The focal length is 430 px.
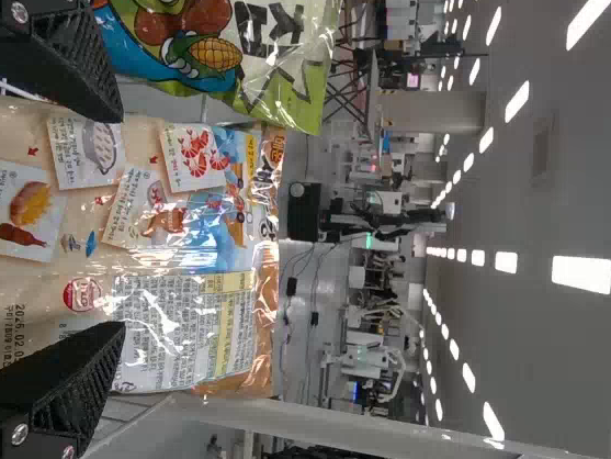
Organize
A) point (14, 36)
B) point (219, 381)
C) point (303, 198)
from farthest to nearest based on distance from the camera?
point (303, 198)
point (219, 381)
point (14, 36)

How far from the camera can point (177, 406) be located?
0.260 metres

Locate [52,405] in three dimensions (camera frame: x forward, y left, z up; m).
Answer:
(0.104, 0.062, -0.043)

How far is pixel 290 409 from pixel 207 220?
0.123 metres

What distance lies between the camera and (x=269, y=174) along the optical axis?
25.6cm

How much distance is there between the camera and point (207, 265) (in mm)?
223

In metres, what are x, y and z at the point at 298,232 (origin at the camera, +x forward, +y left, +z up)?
(4.143, 0.066, -0.025)

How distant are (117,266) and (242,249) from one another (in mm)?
66

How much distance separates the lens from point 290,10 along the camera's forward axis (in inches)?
9.48

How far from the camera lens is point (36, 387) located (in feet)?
0.344

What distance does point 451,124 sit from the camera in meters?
5.762

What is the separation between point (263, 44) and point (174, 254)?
0.125 metres

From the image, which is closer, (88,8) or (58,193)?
(88,8)

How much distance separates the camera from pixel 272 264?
0.862 feet

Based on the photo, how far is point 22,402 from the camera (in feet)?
0.316

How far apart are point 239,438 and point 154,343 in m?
3.406

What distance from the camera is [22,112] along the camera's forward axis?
18.7 cm

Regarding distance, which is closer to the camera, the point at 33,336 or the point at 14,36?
the point at 14,36

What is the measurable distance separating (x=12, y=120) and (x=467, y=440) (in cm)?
27.5

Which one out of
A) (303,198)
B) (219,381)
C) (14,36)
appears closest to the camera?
(14,36)

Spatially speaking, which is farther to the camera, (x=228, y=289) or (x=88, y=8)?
(x=228, y=289)

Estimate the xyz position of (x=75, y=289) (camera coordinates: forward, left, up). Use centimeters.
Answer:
(18.9, 10.2, -2.7)
